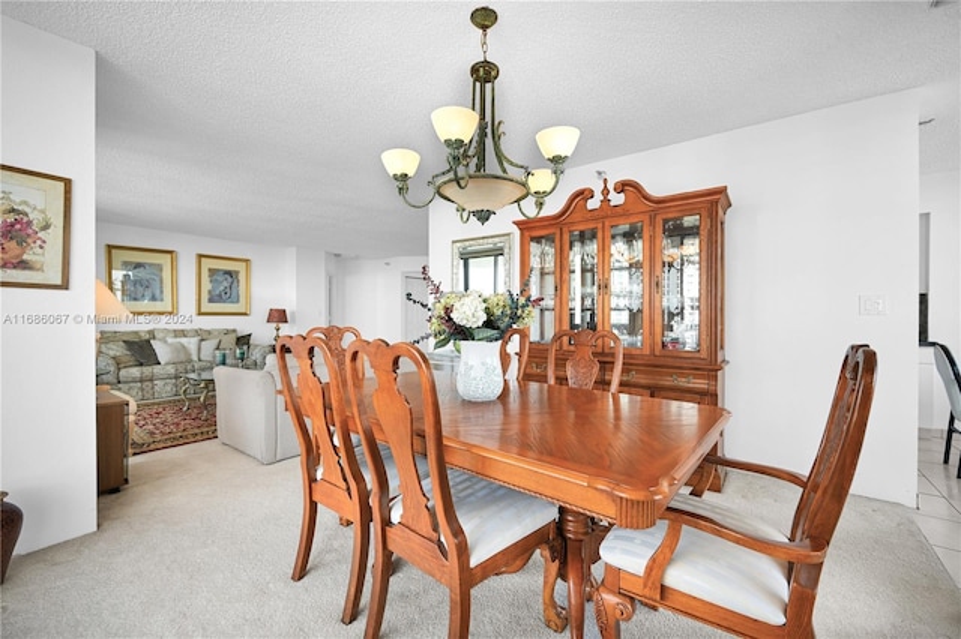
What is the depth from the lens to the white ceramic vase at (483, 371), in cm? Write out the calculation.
Edge pixels: (480, 341), (480, 402)
Actual size across the line of sight: about 25.5 cm
Size in pixels = 402 - 341 = 61 px
Focal length: about 420 px
Depth = focal length * actual size / size in pixels = 420 * 25.5 / 61 = 175.6 cm
